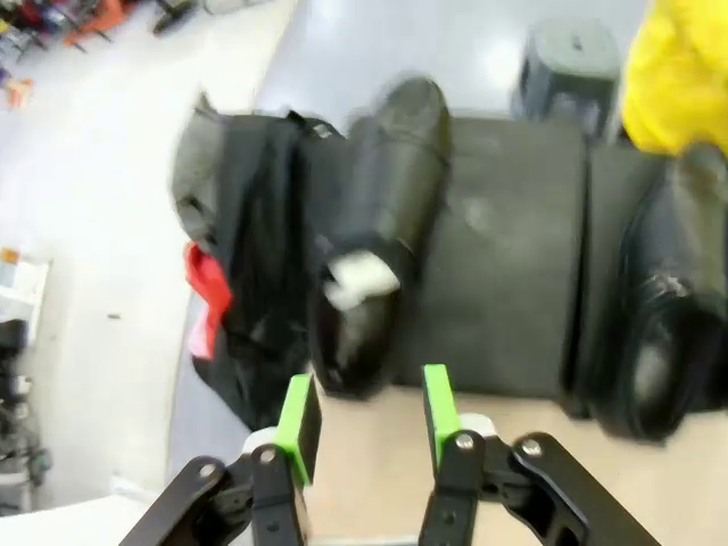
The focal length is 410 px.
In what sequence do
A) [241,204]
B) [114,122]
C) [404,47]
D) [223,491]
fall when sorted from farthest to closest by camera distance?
[114,122]
[404,47]
[241,204]
[223,491]

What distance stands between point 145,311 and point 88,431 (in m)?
0.693

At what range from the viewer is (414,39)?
1624 millimetres

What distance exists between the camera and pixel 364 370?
0.940ft

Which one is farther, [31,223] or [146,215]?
[31,223]

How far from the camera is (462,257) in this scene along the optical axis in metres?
0.339

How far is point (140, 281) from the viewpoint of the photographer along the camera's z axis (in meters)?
1.660

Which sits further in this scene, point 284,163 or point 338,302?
point 284,163

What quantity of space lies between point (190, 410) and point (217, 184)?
1076 mm

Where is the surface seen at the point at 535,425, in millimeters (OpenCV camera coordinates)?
(172, 149, 381)

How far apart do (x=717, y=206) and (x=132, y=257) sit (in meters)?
1.998

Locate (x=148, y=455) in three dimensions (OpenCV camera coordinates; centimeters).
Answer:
(-91.7, 73.7, 146.0)

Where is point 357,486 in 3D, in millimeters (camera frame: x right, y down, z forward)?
(-10, 221, 406)

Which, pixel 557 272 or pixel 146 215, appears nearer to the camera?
pixel 557 272

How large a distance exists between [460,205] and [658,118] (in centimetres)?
42.1

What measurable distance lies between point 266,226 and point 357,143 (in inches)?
17.71

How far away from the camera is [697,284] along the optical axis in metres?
0.211

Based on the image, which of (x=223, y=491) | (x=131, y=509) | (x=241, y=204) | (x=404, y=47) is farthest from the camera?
(x=404, y=47)

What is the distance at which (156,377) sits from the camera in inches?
60.26

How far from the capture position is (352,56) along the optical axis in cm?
167.1

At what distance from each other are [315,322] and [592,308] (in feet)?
0.736

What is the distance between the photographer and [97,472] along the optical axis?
1.500 metres

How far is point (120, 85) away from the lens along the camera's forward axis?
2057 mm
